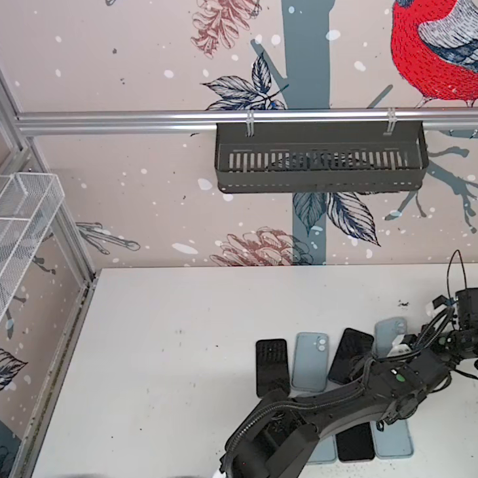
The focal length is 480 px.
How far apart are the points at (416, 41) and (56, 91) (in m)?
0.700
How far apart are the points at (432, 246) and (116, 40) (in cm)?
85.0
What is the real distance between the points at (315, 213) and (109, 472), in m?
0.734
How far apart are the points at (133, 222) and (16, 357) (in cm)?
41.7
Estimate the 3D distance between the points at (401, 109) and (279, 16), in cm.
29.4
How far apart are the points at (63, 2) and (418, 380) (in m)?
0.891
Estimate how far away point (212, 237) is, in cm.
123.0
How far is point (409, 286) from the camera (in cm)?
123.7
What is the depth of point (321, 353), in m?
1.075
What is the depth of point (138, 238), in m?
1.225
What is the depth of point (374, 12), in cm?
86.1
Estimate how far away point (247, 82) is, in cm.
94.1
